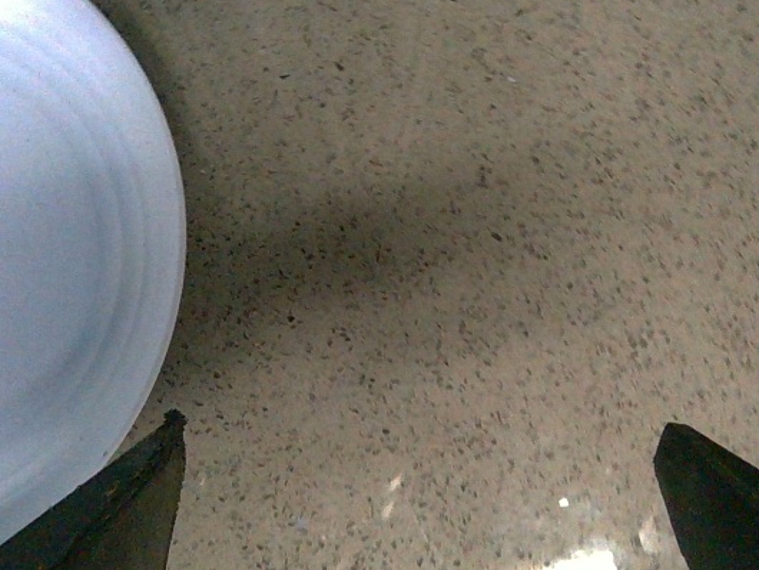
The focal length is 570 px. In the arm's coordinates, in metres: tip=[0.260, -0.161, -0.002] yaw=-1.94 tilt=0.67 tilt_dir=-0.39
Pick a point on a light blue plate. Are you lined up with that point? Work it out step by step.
Light blue plate: pixel (23, 262)
Where the gripper would land if it went straight down: (382, 416)
Error right in the picture ≈ -0.124 m
Error up in the picture ≈ 0.050 m
Picture right, in the arm's axes = (cos(yaw), sin(yaw)) = (cos(-1.94), sin(-1.94)) = (-0.361, -0.933)
Picture up, in the arm's axes = (-sin(yaw), cos(yaw)) = (0.933, -0.361)
Move = error right × picture right + error up × picture up = -0.124 × (-0.361, -0.933) + 0.050 × (0.933, -0.361) = (0.091, 0.098) m
Goal = tip + move = (0.260, -0.161) + (0.091, 0.098) = (0.351, -0.063) m
Distance to move = √(0.091² + 0.098²) = 0.134 m
Lined up (within 0.02 m)? 0.134 ≥ 0.02, so no
